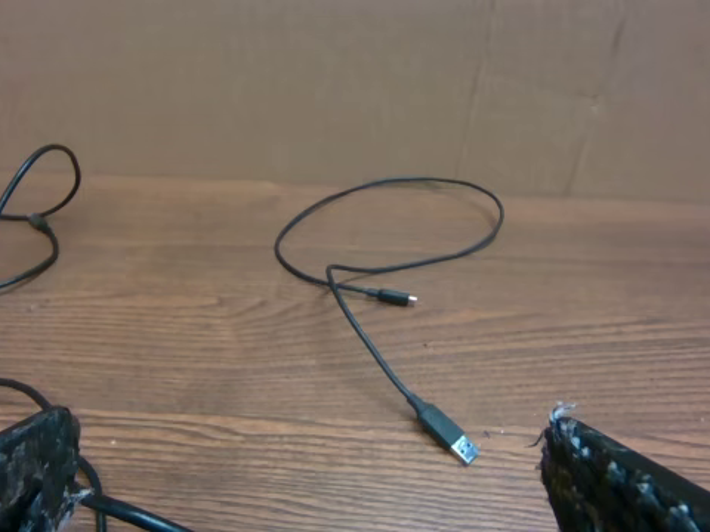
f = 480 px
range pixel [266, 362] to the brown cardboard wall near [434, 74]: 39.3 centimetres
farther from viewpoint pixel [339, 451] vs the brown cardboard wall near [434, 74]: the brown cardboard wall near [434, 74]
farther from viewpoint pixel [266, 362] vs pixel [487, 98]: pixel [487, 98]
